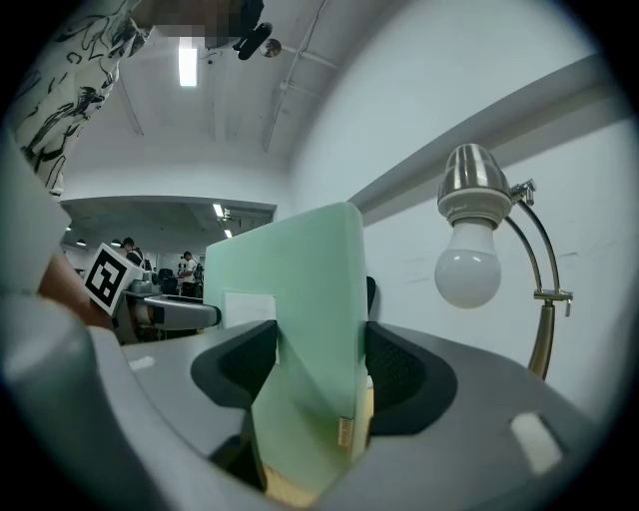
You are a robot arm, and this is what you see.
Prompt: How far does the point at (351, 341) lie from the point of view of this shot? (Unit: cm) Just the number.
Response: 7.6

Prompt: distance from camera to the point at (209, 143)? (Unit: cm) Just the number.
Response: 182.4

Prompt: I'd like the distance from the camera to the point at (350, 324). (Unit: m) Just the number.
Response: 0.077

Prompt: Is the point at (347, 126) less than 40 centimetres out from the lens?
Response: no

